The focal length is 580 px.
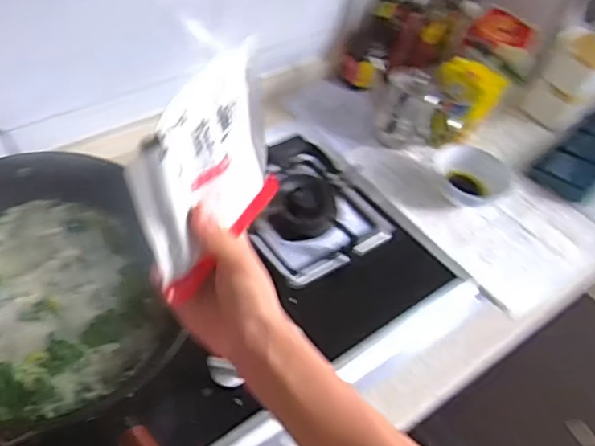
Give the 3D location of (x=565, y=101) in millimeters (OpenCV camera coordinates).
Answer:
(504, -238, 1198)

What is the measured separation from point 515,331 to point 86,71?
0.725 metres

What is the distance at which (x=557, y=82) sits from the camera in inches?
46.71

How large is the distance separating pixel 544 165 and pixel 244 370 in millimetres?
877

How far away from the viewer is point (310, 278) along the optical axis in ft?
2.847

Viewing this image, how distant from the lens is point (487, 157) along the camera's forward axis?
1.062 m

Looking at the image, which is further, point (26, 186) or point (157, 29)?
point (157, 29)

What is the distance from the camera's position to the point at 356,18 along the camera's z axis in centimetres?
113.0

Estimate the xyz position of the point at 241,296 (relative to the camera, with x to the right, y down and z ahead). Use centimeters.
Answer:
(-4.0, 5.0, 41.0)

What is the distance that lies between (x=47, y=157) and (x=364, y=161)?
559 millimetres

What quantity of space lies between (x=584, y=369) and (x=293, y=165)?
0.652 meters

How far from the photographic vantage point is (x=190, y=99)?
1.117 ft

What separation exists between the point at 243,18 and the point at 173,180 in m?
0.678

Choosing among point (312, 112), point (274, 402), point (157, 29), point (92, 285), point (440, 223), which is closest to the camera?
point (274, 402)

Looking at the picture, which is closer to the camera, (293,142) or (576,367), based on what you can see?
(293,142)

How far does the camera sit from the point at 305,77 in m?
1.157

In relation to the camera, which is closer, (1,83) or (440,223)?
(1,83)

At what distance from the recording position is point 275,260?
0.872 meters

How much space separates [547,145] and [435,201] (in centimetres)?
27.8

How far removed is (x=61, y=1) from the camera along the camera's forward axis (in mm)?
709

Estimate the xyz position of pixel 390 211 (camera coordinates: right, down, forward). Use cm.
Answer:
(15.1, -2.2, 102.4)

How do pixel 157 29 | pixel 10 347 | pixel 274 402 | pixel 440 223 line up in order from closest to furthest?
1. pixel 274 402
2. pixel 10 347
3. pixel 157 29
4. pixel 440 223

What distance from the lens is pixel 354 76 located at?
1180 mm
